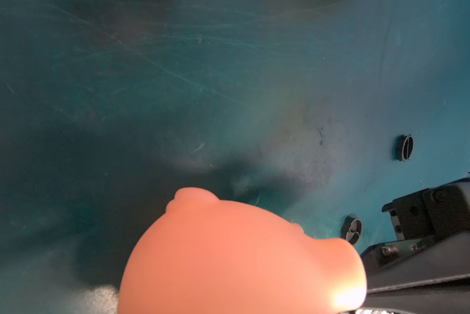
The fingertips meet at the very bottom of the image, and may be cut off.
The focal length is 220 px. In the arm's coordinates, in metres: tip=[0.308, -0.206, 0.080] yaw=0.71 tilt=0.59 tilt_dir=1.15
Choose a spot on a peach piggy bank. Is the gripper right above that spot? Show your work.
Peach piggy bank: pixel (235, 291)
Where the gripper would land: (221, 312)
Gap right in the picture ≈ -0.001 m
Gap up in the picture ≈ 0.018 m
Picture right, in the arm's axes = (cos(yaw), sin(yaw)) = (cos(0.71), sin(0.71)) = (0.758, 0.652)
Picture up, in the arm's axes = (-sin(yaw), cos(yaw)) = (-0.652, 0.758)
Move = gap right × picture right + gap up × picture up = -0.001 × (0.758, 0.652) + 0.018 × (-0.652, 0.758) = (-0.012, 0.013) m
New position = tip + move = (0.308, -0.206) + (-0.012, 0.013) = (0.296, -0.193) m
Length of the move = √((-0.012)² + 0.013²) = 0.018 m
Lined up (within 0.02 m)? 0.018 < 0.02, so yes
